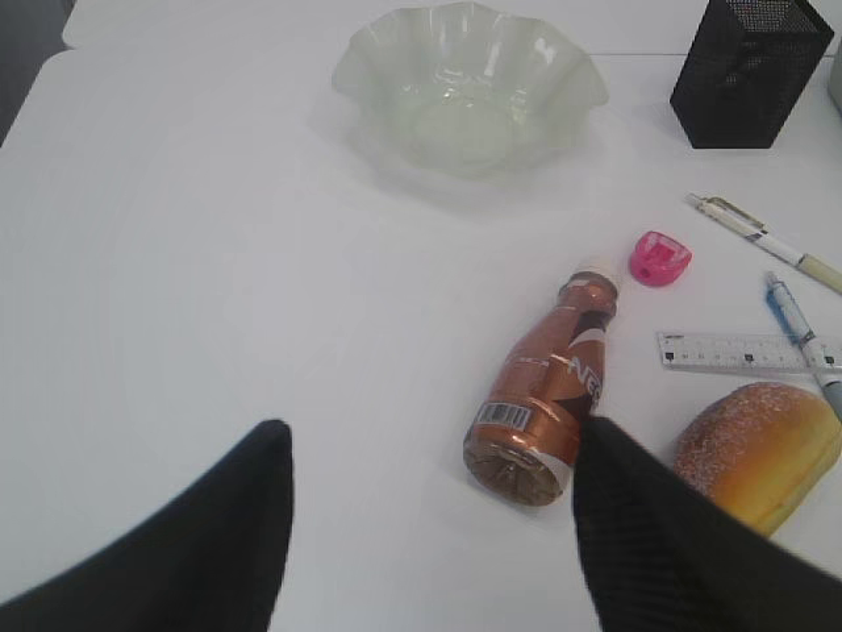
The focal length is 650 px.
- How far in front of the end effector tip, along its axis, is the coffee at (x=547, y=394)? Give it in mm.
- Measured along the approach axis, the fingertips are short of the coffee at (x=547, y=394) by 197 millimetres.
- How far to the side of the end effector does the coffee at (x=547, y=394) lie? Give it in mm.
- Lining my fingers up with the coffee at (x=547, y=394) takes a sideways move of 62 millimetres right.
